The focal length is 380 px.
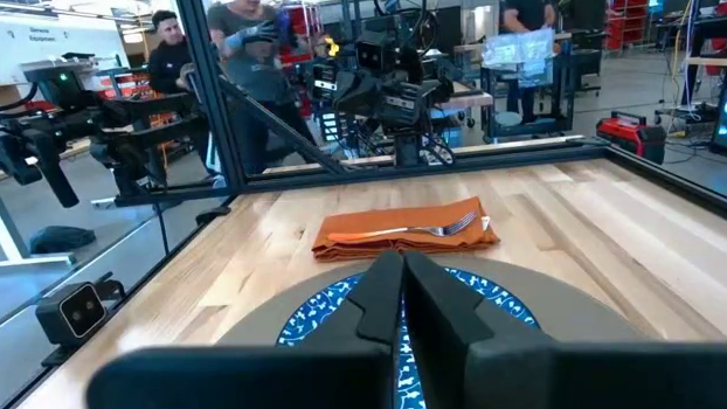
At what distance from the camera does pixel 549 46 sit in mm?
3422

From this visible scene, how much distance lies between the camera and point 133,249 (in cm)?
63.3

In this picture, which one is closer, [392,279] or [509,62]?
[392,279]

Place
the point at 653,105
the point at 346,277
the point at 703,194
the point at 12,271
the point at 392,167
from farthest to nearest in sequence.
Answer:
the point at 653,105
the point at 12,271
the point at 392,167
the point at 703,194
the point at 346,277

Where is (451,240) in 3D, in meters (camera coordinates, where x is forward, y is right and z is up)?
(0.470, 0.109, -0.044)

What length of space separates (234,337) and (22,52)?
13.299ft

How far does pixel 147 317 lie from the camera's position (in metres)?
0.420

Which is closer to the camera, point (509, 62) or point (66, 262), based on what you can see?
point (66, 262)

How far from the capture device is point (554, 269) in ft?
1.316

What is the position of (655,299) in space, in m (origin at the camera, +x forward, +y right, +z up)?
(0.337, 0.262, -0.086)

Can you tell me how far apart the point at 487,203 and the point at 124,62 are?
4.332 metres

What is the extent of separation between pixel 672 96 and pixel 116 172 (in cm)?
499.2

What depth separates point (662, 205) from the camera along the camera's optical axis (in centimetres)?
50.6

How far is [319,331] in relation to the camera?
0.204 feet

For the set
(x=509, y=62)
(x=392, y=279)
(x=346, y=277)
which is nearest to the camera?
(x=392, y=279)

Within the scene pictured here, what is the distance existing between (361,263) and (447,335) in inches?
15.75

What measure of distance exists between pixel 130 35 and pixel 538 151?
4.360 meters

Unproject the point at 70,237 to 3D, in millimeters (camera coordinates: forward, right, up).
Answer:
(2957, -2278, -260)

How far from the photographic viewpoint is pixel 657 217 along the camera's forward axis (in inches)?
18.66

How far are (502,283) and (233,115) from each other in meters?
0.586

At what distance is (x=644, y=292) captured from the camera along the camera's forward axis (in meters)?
0.349

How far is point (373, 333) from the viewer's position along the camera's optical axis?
61 millimetres
